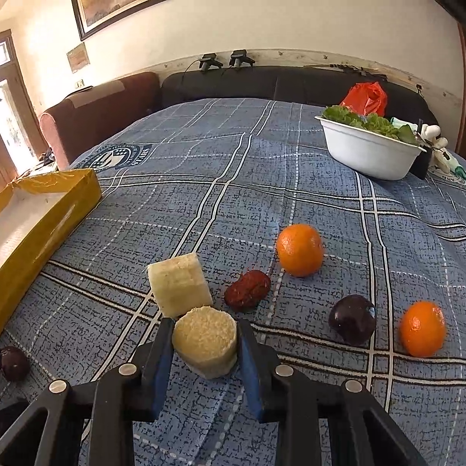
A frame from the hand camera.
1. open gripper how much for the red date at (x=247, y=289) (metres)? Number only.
0.019
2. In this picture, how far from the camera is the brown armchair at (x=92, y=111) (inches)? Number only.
42.5
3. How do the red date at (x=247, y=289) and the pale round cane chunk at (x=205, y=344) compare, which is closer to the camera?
pale round cane chunk
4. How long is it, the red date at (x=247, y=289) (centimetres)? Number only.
3.0
